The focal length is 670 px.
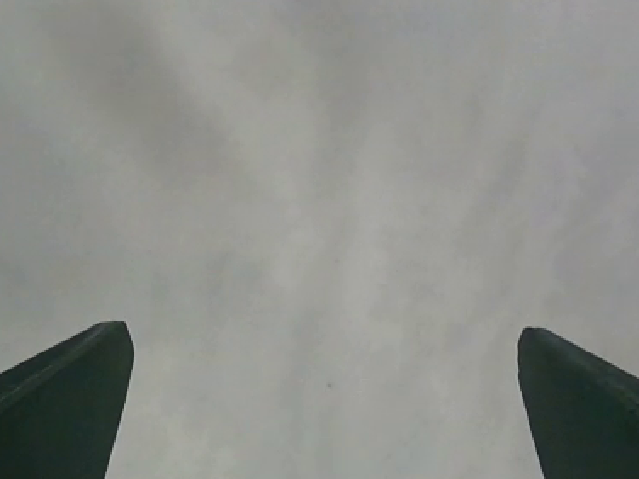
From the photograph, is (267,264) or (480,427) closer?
(267,264)

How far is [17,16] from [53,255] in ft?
0.27

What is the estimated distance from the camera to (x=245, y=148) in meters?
0.26

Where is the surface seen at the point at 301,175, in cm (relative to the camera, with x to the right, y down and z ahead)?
(-0.7, -2.5, 26.6)

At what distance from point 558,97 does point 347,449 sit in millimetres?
183

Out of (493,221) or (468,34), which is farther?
(493,221)

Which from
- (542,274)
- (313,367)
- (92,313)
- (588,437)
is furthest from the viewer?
(542,274)

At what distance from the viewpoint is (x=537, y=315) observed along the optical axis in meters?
0.32

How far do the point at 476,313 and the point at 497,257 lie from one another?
0.03m

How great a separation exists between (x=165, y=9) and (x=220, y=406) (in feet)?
0.52

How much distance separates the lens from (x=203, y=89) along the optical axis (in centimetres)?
24.8

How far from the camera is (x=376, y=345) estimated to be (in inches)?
11.56

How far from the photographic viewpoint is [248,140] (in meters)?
0.26

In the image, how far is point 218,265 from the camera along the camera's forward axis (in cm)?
26.5

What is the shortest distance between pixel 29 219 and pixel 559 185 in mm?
223

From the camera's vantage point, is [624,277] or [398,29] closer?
[398,29]

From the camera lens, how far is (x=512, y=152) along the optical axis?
11.48 inches

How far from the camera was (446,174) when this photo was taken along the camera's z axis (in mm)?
285

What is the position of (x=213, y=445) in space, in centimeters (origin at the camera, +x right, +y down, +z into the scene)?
(-4.5, 8.8, 28.1)

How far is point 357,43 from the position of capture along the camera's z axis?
0.26 metres

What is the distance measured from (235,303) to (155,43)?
10.3 centimetres

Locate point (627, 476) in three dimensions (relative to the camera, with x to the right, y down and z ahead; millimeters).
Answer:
(45, 35, 95)

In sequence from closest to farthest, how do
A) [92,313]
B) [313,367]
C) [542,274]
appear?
[92,313] → [313,367] → [542,274]
